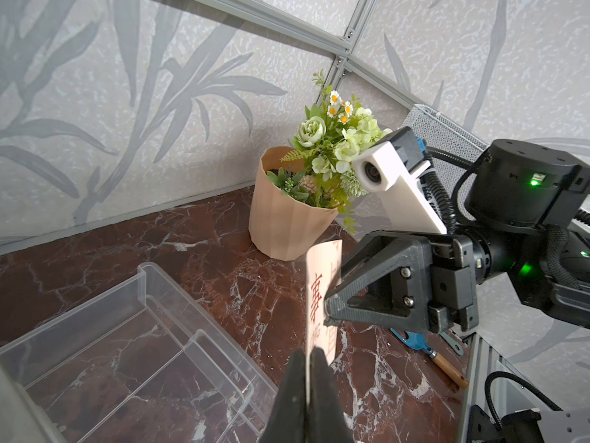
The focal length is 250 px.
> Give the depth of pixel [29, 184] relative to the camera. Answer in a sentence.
The estimated depth of pixel [29, 184] from the camera is 0.395 meters.
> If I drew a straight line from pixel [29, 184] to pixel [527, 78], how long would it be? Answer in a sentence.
The Euclidean distance from pixel [29, 184] to pixel [527, 78] measures 0.916 meters.
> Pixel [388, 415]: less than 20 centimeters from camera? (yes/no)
No.
